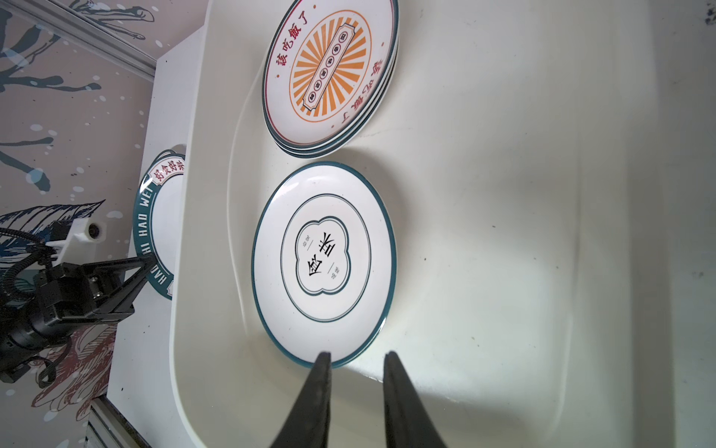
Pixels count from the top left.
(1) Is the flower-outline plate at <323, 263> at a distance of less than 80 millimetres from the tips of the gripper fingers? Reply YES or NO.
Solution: NO
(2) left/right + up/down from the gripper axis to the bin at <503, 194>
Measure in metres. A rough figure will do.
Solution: 0.11 metres right / 0.02 metres up
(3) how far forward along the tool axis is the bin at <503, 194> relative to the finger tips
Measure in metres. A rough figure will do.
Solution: 0.11 metres
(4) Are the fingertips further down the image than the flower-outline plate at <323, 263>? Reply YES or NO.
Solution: YES
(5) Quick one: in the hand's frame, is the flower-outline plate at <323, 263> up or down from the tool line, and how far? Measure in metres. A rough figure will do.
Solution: 0.06 metres down
